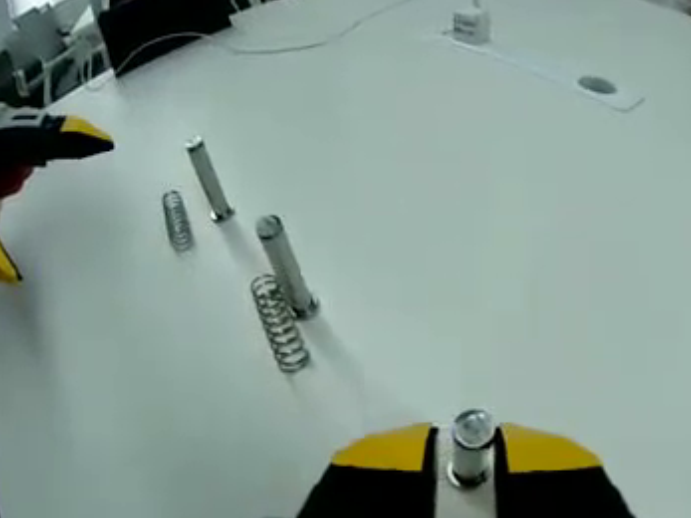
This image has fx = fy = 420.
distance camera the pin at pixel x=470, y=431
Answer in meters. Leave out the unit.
0.103
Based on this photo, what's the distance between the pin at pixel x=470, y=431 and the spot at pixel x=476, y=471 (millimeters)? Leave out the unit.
36
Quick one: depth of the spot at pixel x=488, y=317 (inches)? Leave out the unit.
7.4
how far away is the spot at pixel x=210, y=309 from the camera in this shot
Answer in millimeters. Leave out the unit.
224
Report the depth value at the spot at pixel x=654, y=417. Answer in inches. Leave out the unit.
5.3
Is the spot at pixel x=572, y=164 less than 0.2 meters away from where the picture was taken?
Nope.
